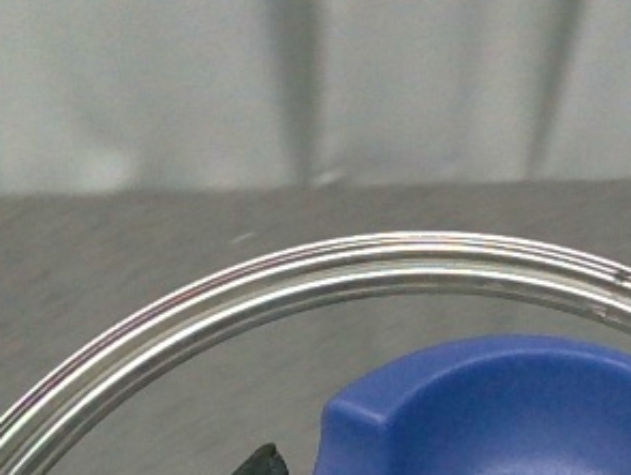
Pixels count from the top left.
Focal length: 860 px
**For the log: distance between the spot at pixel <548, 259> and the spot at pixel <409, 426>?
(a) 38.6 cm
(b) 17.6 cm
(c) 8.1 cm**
(c)

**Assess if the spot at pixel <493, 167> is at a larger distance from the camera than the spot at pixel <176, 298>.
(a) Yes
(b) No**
(a)

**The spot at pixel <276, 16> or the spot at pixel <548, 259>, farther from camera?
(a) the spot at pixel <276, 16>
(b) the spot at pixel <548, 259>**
(a)

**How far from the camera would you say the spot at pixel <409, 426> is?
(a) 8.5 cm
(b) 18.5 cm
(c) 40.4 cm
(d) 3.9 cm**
(a)

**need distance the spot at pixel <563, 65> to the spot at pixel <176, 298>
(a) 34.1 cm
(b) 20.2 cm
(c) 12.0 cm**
(a)

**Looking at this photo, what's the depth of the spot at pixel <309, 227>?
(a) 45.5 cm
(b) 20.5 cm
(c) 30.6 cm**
(a)

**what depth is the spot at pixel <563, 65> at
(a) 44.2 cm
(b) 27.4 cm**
(a)

